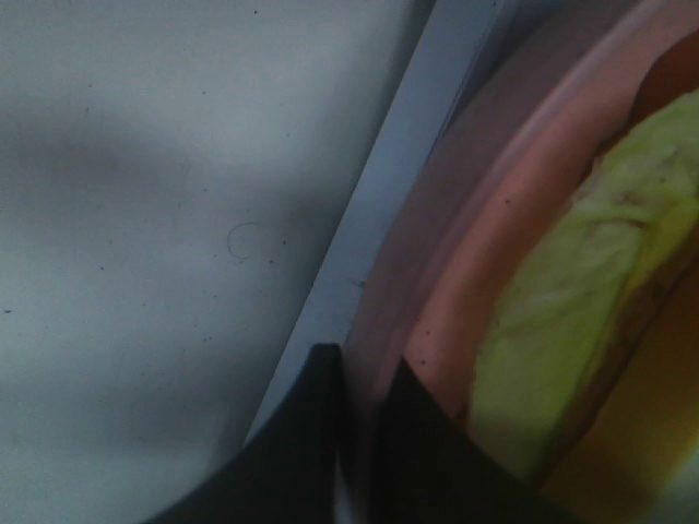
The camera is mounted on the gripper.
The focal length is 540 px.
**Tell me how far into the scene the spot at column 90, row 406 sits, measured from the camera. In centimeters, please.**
18.1 centimeters or so.

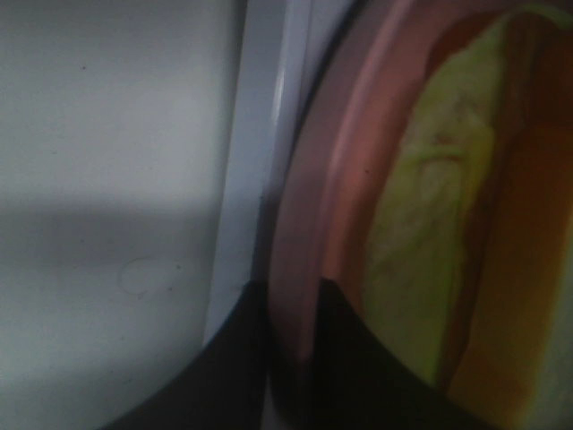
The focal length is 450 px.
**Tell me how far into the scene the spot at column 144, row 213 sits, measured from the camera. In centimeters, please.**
15.4 centimeters or so.

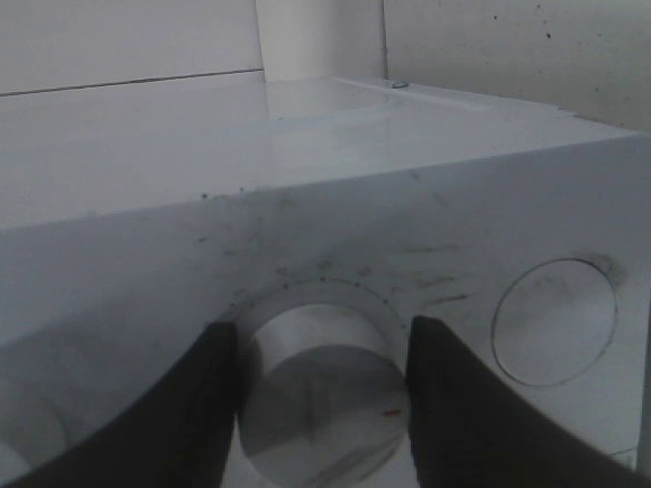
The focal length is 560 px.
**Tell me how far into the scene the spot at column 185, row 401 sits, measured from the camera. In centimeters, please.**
8.5 centimeters or so.

